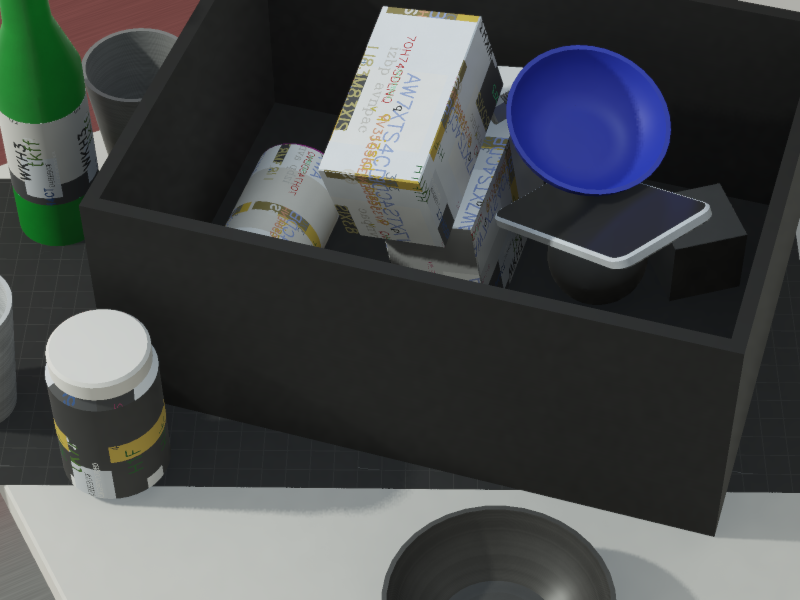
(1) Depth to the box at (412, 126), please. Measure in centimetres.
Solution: 130
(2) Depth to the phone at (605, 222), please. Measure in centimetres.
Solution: 131
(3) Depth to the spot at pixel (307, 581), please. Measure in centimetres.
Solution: 129
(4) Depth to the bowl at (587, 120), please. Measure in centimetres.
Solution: 138
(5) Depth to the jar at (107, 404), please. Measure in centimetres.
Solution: 126
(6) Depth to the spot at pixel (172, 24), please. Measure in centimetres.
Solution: 276
